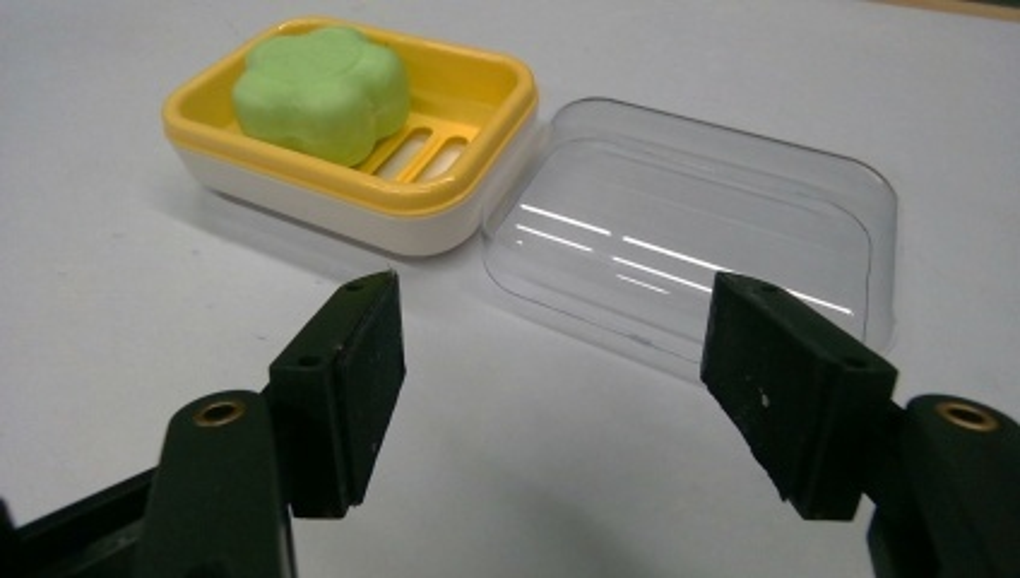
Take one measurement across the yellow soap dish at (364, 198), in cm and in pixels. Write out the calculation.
Real size ≈ 13.4 cm
Edges: (171, 93), (509, 166)
Size in the image = √((509 − 171)² + (166 − 93)²) = 346 px
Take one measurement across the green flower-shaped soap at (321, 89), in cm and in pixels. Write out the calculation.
Real size ≈ 6.0 cm
Edges: (247, 66), (407, 116)
Size in the image = √((407 − 247)² + (116 − 66)²) = 168 px
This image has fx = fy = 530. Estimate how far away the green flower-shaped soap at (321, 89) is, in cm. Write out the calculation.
Depth = focal length × real size ÷ size in the image = 530 × 6.0 ÷ 168 = 18.9 cm
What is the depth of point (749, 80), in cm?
26.1
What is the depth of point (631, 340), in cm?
16.9
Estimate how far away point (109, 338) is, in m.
0.175
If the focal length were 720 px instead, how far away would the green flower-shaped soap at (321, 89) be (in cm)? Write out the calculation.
Depth = focal length × real size ÷ size in the image = 720 × 6.0 ÷ 168 = 25.7 cm
